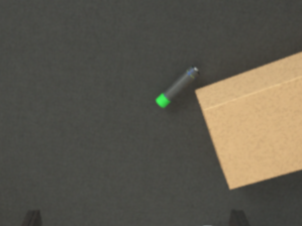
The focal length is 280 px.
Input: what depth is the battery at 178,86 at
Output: 24.7 centimetres
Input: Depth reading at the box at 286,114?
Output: 23.7 centimetres
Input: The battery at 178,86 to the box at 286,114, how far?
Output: 9.0 centimetres
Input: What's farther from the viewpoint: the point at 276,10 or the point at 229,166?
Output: The point at 229,166
